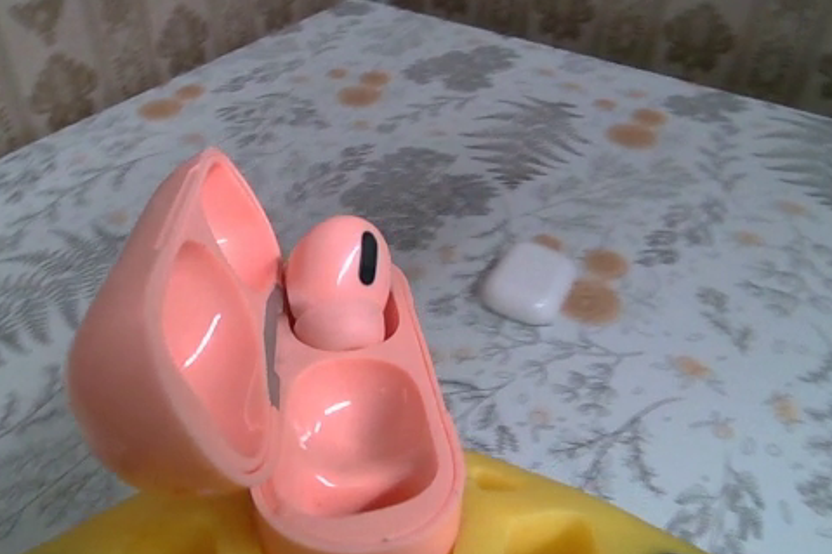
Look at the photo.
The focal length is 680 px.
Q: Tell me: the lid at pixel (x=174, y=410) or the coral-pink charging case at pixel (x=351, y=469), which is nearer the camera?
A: The lid.
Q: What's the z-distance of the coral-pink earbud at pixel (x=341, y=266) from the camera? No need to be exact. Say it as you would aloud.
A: Nine centimetres.
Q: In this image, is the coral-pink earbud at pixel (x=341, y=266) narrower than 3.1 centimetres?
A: Yes.
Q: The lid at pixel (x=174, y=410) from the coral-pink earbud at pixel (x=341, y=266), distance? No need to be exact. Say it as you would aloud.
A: Four centimetres.
